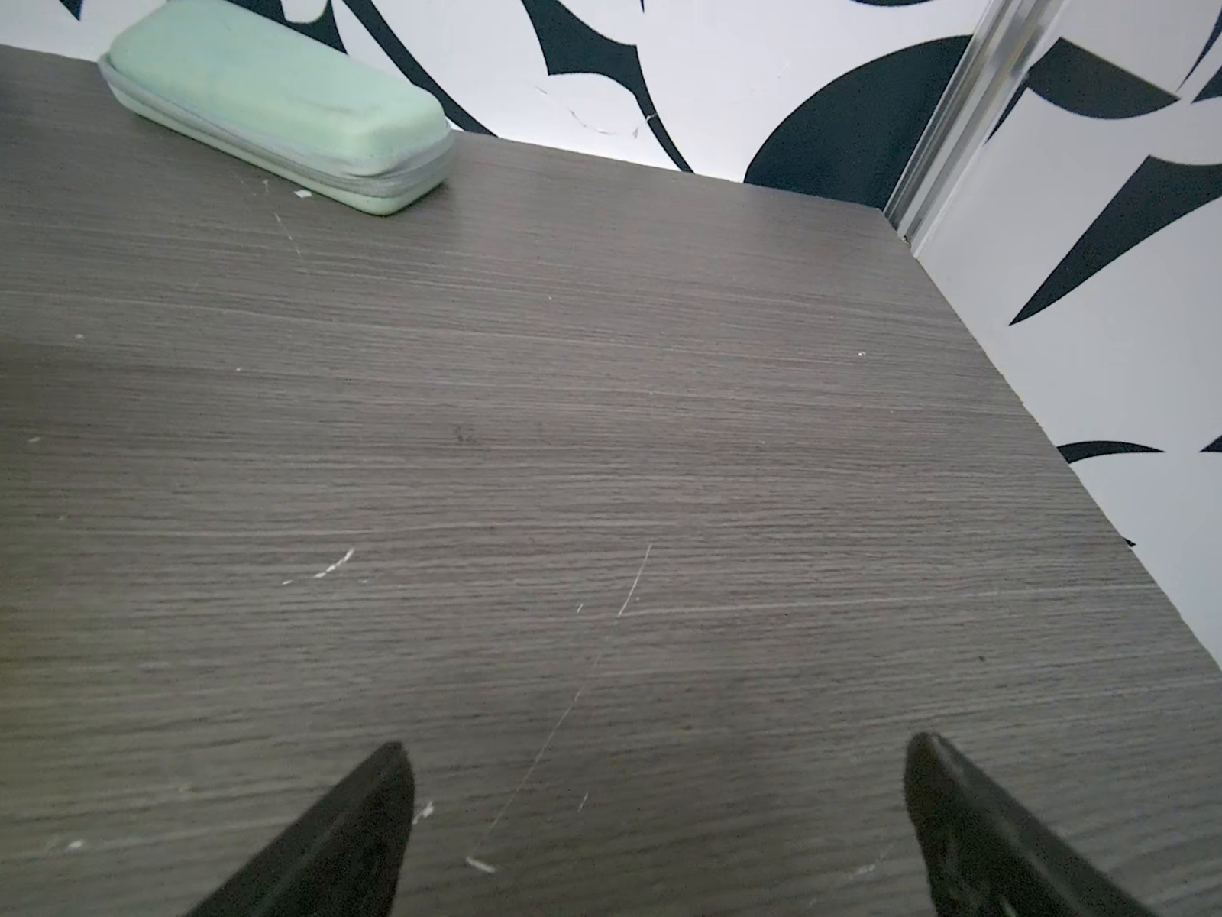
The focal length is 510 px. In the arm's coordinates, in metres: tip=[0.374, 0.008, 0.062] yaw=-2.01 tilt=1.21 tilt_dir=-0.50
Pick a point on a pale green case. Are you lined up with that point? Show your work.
Pale green case: at (206, 68)
Where the gripper would land if it went straight down: (631, 809)
Gap right in the picture ≈ -0.222 m
Gap up in the picture ≈ 0.268 m
Picture right, in the arm's axes = (cos(yaw), sin(yaw)) = (cos(-2.01), sin(-2.01)) = (-0.425, -0.905)
Picture up, in the arm's axes = (-sin(yaw), cos(yaw)) = (0.905, -0.425)
Move = gap right × picture right + gap up × picture up = -0.222 × (-0.425, -0.905) + 0.268 × (0.905, -0.425) = (0.337, 0.087) m
Goal = tip + move = (0.374, 0.008) + (0.337, 0.087) = (0.711, 0.095) m
Length of the move = √(0.337² + 0.087²) = 0.348 m
Lined up (within 0.02 m)? 0.348 ≥ 0.02, so no
